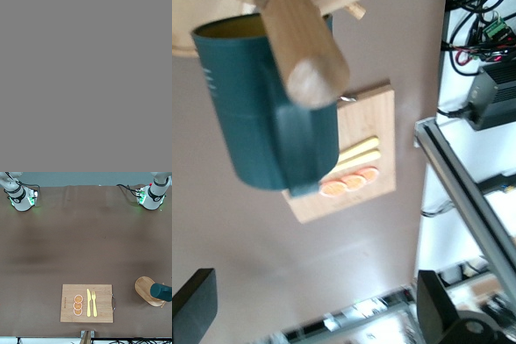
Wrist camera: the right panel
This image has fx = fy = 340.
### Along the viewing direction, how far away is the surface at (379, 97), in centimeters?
54.4

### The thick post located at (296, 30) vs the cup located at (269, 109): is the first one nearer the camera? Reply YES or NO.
YES.

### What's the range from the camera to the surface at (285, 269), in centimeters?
105.2

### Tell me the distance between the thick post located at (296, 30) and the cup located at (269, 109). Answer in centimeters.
4.1

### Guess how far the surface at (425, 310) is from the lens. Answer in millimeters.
136

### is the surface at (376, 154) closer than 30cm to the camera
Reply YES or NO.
NO.

